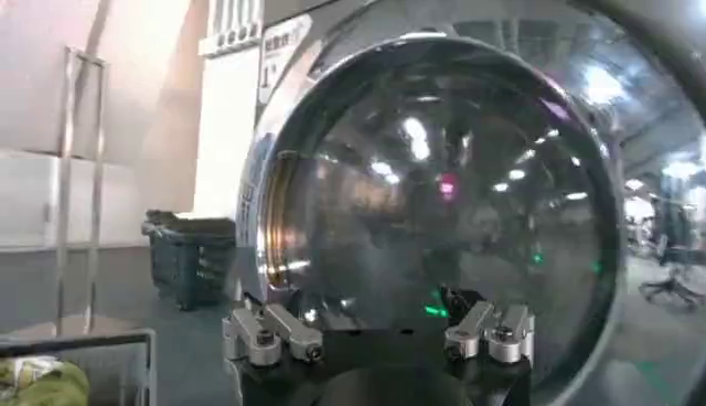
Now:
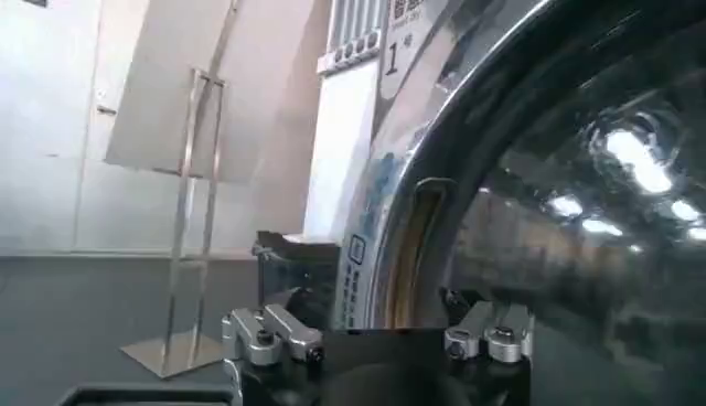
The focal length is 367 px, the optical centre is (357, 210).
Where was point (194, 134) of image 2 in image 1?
[74, 115]
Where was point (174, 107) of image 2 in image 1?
[48, 86]
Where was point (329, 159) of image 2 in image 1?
[216, 139]
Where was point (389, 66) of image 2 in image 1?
[264, 82]
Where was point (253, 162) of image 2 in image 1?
[138, 143]
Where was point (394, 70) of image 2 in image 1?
[266, 85]
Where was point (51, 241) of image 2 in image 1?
out of view
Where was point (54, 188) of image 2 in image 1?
out of view
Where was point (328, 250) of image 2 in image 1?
[221, 226]
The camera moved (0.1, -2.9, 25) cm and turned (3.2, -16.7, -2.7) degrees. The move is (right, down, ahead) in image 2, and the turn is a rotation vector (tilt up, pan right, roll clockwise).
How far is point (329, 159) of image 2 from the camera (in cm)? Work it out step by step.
Same point in image 1: (216, 139)
Lens distortion: small
Without the rotation = (216, 139) rotated by (-3.2, 16.7, 2.7) degrees = (333, 160)
Shift in x = 333 - 329 = 4 px, too small to triangulate
Depth by eye ~ 203.0 cm
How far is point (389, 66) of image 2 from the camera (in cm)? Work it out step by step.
Same point in image 1: (264, 82)
Lens distortion: small
Without the rotation = (264, 82) rotated by (-3.2, 16.7, 2.7) degrees = (379, 106)
Shift in y = 106 - 66 = 40 px
Pixels from centre = 106 - 210 = -104 px
Depth = (focal length * move down - pixels from centre * move ahead) / shift = (367 * (-2.9) - (-104) * 25) / 40 = (-1064.3 - (-2600)) / 40 = 1535.7 / 40 = 38.4 cm
